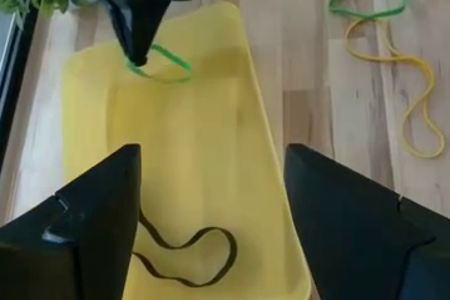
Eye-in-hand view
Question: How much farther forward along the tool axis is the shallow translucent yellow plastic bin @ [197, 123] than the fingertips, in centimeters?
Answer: About 27.7 cm, forward only.

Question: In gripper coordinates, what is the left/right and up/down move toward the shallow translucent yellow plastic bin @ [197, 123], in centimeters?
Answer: It's 0.1 cm right and 11.0 cm down in the gripper's frame.

